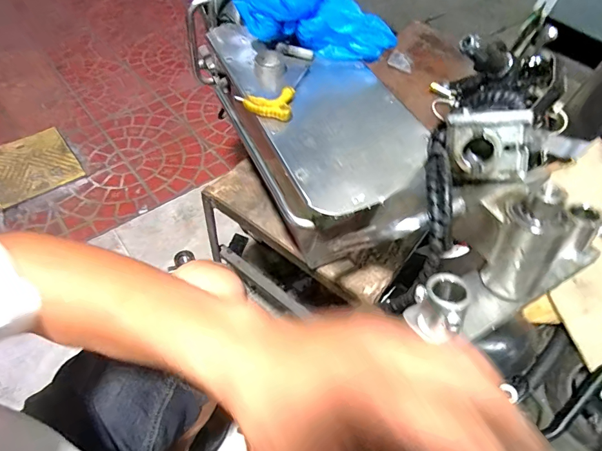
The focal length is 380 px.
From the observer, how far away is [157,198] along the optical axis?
1105mm

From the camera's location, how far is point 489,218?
340 millimetres

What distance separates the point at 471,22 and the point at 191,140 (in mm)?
1335

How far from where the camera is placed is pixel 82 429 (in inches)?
20.75

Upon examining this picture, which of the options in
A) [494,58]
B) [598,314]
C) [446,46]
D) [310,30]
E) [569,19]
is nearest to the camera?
[310,30]

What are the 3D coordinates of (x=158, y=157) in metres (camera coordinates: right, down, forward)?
(-0.467, -0.223, 1.217)

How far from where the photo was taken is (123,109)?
4.363 feet

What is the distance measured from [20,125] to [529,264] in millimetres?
1632

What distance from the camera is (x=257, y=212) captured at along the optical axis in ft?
2.16

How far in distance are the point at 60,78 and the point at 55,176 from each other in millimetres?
614

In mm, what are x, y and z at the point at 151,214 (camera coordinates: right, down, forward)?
(-425, -31, 1056)

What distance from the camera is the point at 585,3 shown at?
3.997 ft

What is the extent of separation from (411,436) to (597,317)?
2.952 feet

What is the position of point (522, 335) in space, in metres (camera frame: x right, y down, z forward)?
(0.437, 0.219, 0.790)

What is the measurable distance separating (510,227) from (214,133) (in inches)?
44.43

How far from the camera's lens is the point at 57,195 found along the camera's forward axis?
109.5 cm

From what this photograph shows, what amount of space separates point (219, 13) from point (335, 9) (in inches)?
10.03

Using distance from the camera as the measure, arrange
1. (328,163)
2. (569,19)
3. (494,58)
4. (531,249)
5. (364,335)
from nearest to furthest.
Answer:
(364,335) < (531,249) < (328,163) < (494,58) < (569,19)

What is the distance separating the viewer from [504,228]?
32.3cm

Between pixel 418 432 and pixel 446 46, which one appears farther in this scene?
pixel 446 46

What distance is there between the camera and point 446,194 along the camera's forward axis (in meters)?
0.34

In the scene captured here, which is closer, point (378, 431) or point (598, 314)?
point (378, 431)
